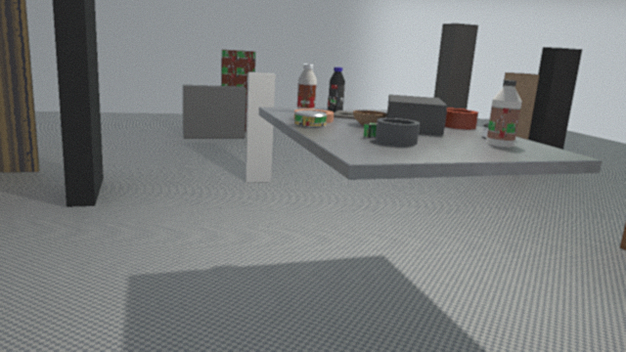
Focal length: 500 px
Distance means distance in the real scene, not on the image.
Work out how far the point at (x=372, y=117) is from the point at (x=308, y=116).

approx. 0.182 meters

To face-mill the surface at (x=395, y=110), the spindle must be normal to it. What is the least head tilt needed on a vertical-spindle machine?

approx. 90 deg

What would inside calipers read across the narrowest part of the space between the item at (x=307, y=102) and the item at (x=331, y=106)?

approx. 0.059 meters

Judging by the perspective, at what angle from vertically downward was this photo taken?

approx. 75 deg

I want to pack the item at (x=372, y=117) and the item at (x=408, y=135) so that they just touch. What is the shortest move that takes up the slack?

approx. 0.138 meters

